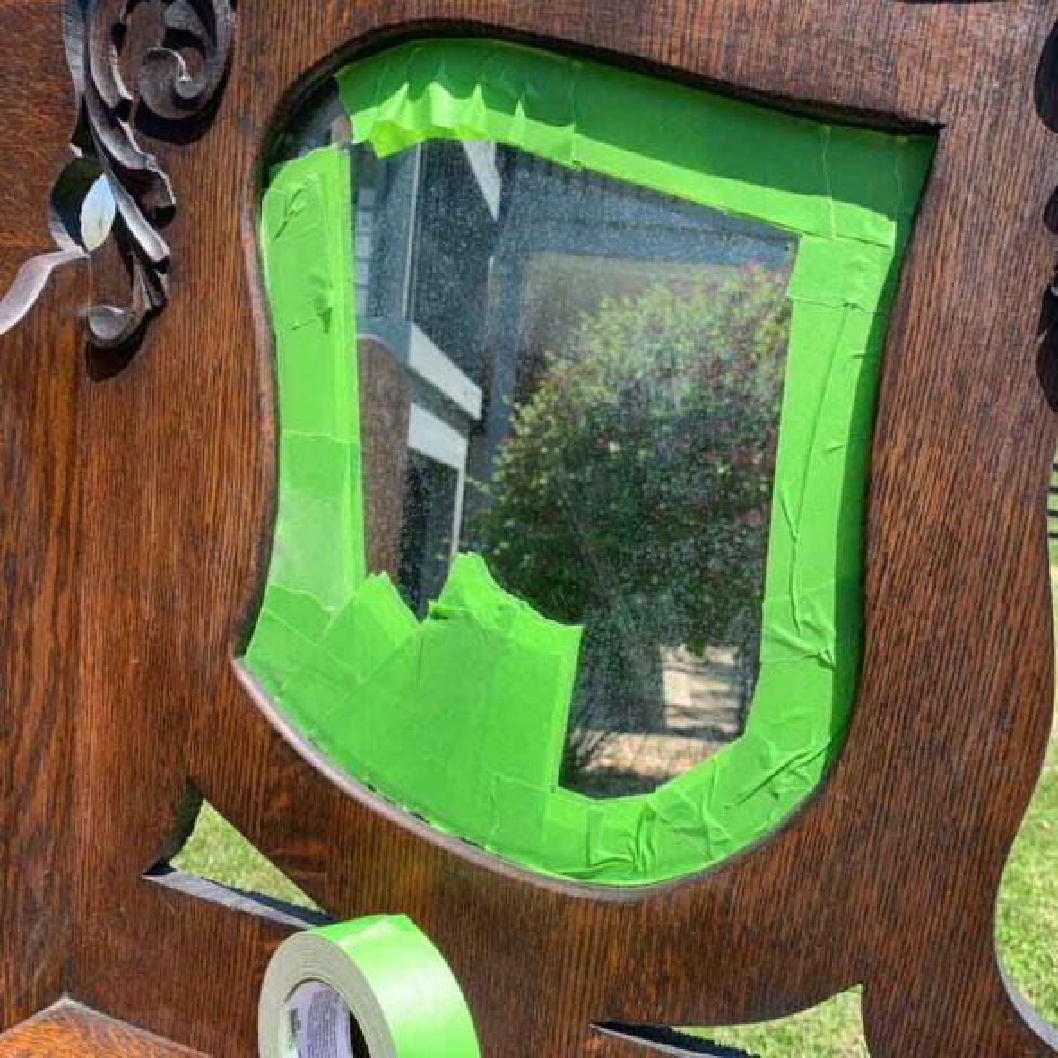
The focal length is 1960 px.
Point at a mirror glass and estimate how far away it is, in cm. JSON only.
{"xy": [578, 427], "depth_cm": 91.4}
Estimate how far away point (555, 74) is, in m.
0.873
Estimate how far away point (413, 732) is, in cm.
92.9
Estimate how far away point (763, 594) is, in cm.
85.7
